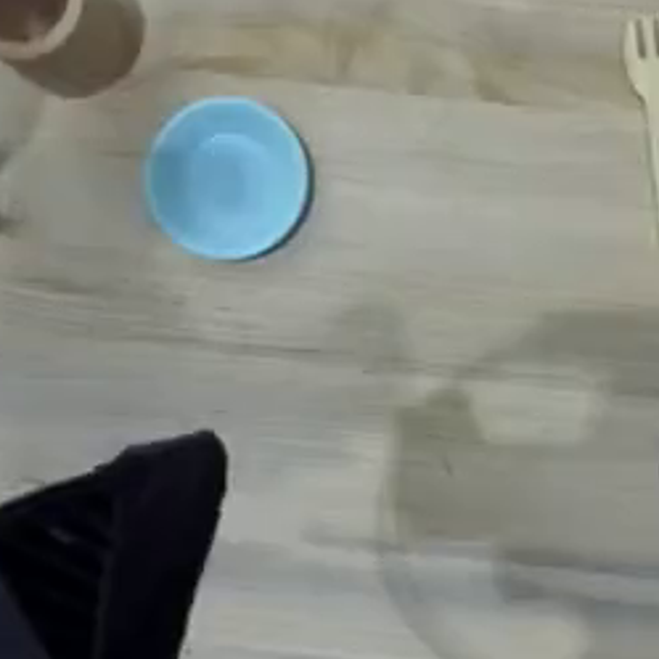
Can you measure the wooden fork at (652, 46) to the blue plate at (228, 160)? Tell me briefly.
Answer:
Straight line: 21.6 cm.
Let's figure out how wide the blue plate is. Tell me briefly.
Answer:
About 8.0 cm.
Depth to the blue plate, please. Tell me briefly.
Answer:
Maybe 47.6 cm.
